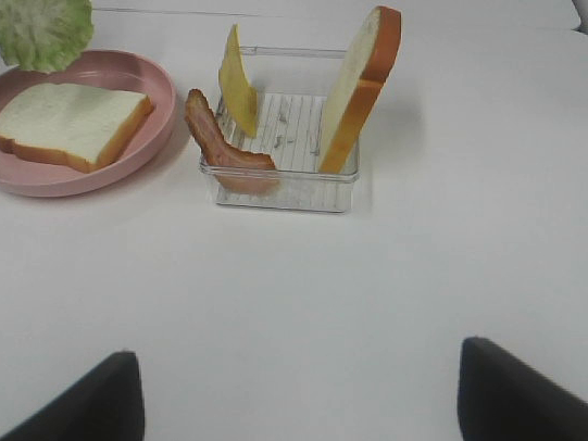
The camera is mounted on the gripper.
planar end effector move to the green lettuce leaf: 201 millimetres to the left / 69 millimetres up
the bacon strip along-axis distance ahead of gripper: 352 millimetres
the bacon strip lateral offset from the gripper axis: 54 millimetres to the left
